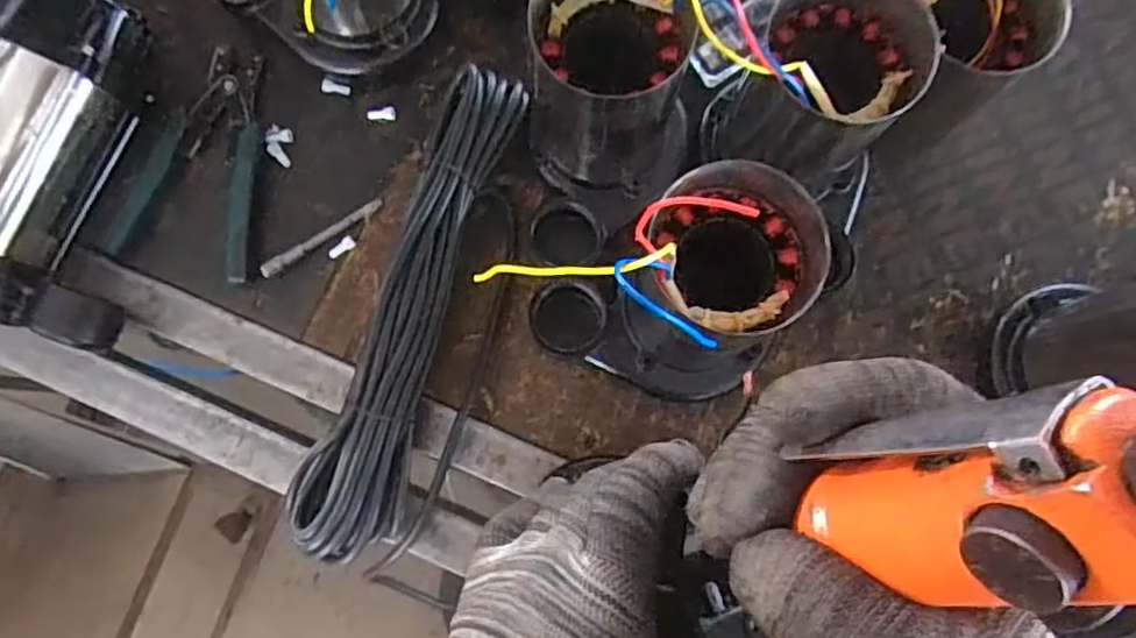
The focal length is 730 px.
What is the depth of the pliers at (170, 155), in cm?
55.3
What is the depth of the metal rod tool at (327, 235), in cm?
54.7
